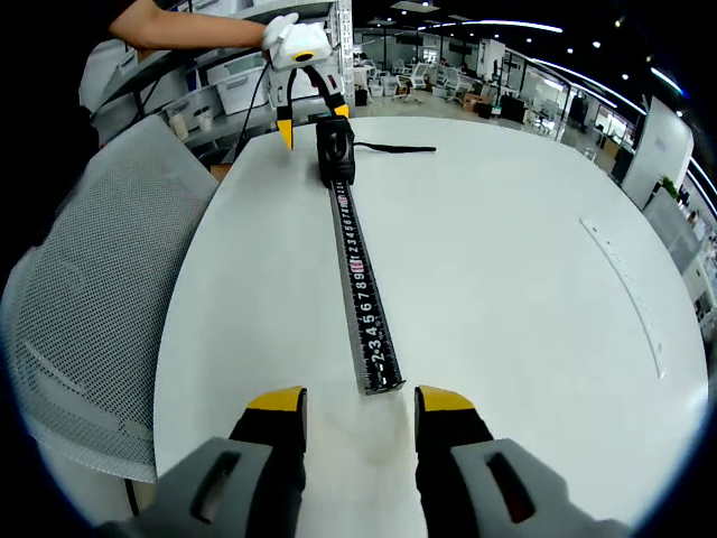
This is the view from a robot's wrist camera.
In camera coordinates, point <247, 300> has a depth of 19 centimetres.
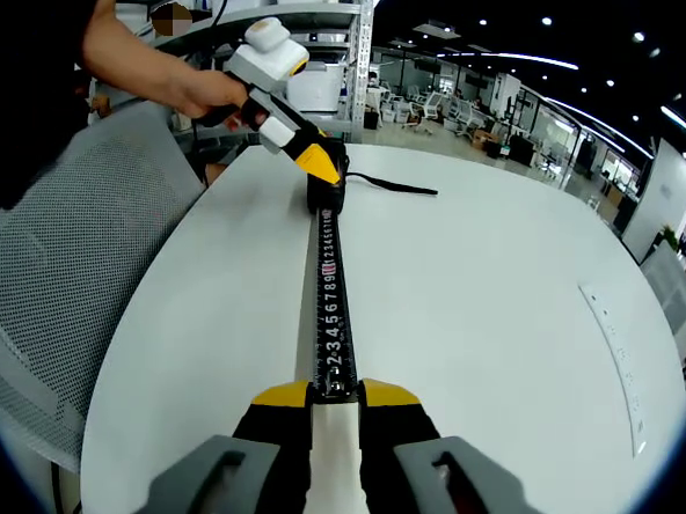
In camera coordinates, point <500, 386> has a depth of 15 centimetres.
